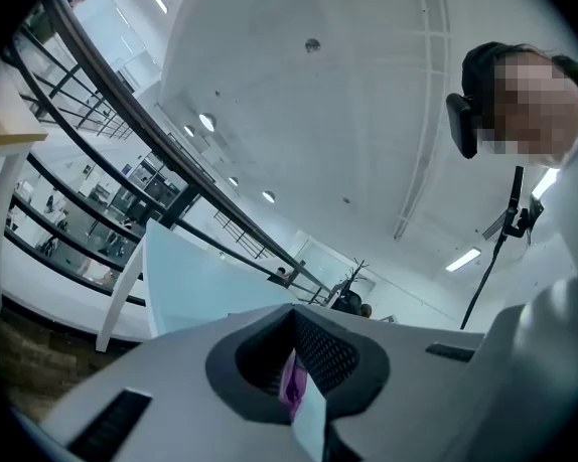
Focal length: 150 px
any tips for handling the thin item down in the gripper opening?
Use a light grip and move slowly, since it looks thin and could crease or slip out.
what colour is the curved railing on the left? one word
Black
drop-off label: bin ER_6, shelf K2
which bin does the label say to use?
The label says to use bin ER_6.
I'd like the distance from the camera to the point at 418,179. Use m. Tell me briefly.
Estimated at 1.9 m.
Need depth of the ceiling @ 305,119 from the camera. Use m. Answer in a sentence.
It's about 2.5 m away.
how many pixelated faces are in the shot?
There is one pixelated face, at the upper right.
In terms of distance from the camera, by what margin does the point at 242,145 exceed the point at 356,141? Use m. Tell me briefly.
Something like 1.9 m.
